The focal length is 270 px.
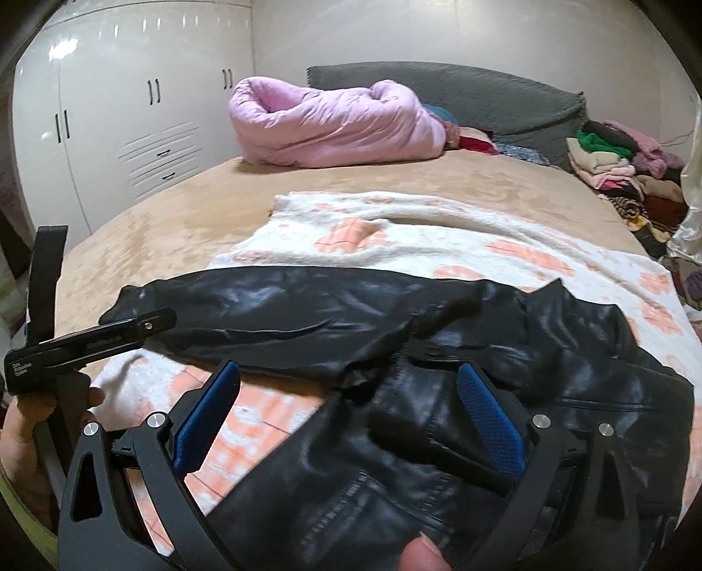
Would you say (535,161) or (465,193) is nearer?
(465,193)

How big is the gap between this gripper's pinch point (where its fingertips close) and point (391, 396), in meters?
0.079

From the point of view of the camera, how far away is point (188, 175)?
181.9cm

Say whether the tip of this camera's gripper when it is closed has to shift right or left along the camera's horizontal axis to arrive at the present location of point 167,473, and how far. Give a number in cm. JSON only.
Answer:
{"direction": "left", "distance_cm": 4.7}

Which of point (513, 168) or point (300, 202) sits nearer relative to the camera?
point (300, 202)

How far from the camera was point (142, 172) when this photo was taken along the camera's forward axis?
141.4 cm

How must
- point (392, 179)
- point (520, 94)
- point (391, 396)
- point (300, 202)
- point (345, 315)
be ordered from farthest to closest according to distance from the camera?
1. point (520, 94)
2. point (392, 179)
3. point (300, 202)
4. point (345, 315)
5. point (391, 396)

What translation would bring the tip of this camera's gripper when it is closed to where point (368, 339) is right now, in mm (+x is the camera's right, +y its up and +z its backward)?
(16, -9, -107)

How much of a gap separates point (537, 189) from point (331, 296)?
92.4 centimetres

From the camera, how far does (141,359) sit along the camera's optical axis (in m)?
0.236

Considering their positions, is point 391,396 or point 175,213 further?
point 175,213

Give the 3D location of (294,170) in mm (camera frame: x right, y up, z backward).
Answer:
(-198, 429, -896)

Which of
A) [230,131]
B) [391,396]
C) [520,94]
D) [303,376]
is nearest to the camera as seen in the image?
[391,396]

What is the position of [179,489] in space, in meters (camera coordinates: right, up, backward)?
(-0.040, -0.047, -0.040)

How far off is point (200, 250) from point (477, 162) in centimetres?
114.2

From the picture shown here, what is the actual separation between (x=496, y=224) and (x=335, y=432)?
1.525 ft

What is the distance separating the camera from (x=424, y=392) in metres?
0.185

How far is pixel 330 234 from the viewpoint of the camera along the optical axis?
43.9cm

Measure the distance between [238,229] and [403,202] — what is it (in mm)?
341

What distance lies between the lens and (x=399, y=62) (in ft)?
4.771

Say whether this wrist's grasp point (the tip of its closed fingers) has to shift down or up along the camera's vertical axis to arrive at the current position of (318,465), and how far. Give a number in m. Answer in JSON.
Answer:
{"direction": "down", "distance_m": 0.086}

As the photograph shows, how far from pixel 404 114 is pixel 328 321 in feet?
2.874

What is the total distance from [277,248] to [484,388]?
1.246 feet

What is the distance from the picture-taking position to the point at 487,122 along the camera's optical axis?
1.373 meters

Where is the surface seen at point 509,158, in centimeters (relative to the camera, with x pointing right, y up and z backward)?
(92.0, 74.7, -120.8)

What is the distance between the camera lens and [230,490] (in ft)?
0.455

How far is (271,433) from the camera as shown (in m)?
0.194
